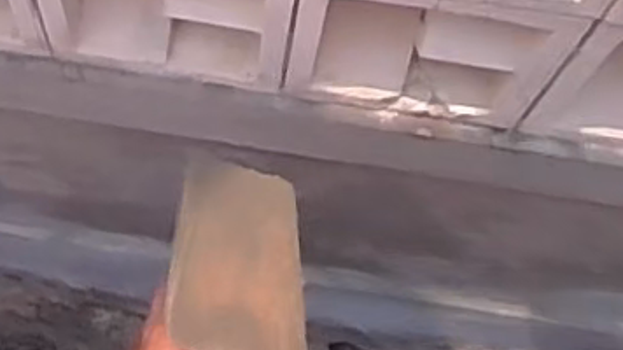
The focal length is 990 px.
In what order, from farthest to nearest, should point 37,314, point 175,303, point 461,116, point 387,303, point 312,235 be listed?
point 37,314 > point 387,303 > point 312,235 > point 461,116 > point 175,303

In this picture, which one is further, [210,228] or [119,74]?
[119,74]

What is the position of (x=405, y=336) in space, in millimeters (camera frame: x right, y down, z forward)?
(143, 248, 1529)

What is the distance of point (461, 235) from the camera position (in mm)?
1155

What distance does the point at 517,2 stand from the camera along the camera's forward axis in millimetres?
666

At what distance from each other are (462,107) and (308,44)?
151 millimetres

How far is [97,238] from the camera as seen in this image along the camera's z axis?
4.366 ft

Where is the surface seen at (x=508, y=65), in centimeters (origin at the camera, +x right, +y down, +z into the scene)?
(15.0, -8.3, 76.9)

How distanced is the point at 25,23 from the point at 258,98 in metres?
0.20

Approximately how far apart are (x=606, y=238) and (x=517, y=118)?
0.30 m

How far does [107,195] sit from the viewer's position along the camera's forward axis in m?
1.18

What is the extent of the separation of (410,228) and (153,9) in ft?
1.57

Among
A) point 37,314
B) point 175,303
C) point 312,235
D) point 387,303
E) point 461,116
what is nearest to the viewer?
point 175,303

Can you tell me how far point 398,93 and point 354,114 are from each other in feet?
0.15

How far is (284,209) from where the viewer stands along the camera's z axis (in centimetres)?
65.4

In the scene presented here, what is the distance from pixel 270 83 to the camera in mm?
817

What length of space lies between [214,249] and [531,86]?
1.034 feet

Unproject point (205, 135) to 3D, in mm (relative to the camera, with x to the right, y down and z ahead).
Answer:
(-98, -36, 908)

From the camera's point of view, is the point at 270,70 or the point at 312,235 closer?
the point at 270,70

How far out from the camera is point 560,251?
113.4cm

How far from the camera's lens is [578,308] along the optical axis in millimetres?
1288

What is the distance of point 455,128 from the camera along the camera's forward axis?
0.85m

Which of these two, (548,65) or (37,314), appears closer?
(548,65)
